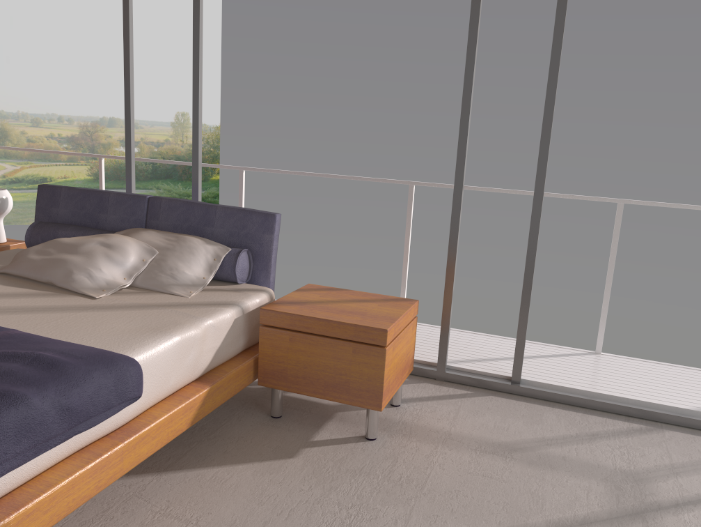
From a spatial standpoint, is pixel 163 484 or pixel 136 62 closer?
pixel 163 484

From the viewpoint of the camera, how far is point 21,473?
5.90ft

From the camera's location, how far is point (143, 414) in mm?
2331

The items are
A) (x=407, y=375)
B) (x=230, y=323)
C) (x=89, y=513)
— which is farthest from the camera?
(x=407, y=375)

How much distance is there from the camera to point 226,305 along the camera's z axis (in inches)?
114

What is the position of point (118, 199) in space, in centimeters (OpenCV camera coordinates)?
(-138, -38, 367)

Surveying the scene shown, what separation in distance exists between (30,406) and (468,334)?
3031mm

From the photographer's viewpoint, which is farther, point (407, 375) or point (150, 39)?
point (150, 39)

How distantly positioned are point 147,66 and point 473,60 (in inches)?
823

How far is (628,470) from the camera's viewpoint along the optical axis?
2.74 m

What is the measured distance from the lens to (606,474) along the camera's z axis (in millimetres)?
2700

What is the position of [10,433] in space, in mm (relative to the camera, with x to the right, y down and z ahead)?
(-940, 470, 1702)

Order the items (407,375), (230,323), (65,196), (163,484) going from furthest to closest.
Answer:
(65,196) → (407,375) → (230,323) → (163,484)

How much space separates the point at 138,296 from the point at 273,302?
641mm

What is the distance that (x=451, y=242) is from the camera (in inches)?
136

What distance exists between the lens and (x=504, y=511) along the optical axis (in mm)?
2387

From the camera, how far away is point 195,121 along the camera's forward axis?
3.92 meters

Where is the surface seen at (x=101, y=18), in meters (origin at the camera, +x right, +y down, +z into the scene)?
(-8.36, -8.21, 20.69)

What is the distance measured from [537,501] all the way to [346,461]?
797 mm

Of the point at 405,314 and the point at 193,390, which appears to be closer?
the point at 193,390

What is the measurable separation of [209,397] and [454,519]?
3.64ft

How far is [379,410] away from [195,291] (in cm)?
107

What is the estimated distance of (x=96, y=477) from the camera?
2.01 metres
